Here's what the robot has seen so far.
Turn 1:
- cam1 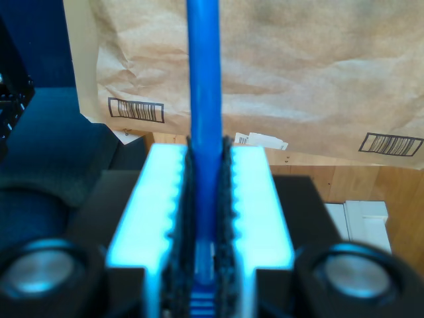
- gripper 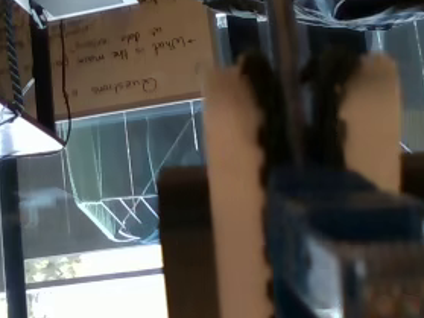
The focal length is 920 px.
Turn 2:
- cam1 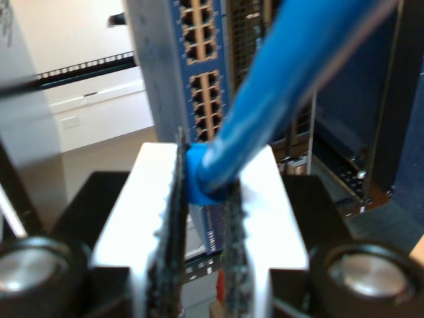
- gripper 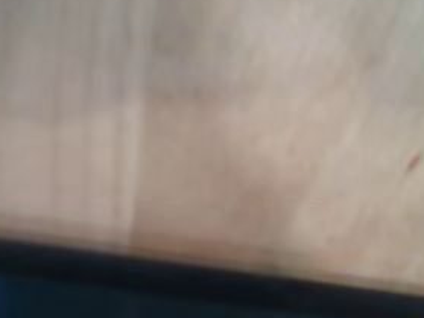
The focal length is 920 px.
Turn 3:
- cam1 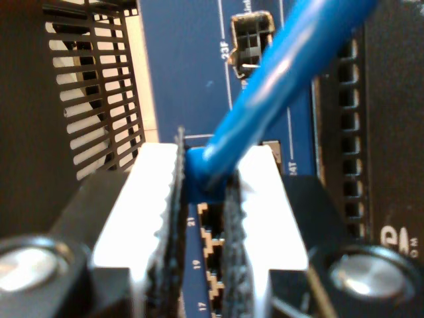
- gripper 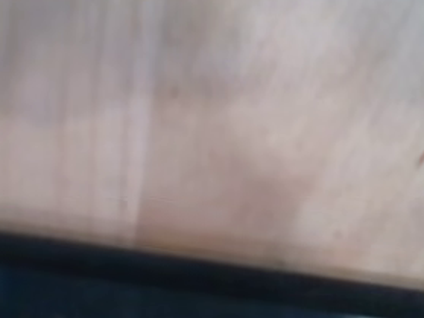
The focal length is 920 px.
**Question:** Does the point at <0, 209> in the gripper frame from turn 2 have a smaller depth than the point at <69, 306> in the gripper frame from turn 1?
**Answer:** yep

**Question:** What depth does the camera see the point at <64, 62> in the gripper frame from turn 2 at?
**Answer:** 0.11 metres

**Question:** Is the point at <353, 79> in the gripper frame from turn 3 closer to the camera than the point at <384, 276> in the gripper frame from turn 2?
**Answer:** yep

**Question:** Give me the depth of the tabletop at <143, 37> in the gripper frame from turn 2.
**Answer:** 0.11 metres

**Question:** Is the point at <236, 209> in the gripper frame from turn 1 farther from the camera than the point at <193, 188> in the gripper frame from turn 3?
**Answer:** nope

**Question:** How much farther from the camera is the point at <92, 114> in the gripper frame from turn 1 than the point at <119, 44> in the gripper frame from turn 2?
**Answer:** 2.27 metres

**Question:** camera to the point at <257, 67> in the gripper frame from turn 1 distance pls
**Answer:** 0.11 metres

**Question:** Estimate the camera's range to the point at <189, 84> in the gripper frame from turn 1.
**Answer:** 2.40 metres

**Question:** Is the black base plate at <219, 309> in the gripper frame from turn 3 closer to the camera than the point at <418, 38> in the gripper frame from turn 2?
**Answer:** nope

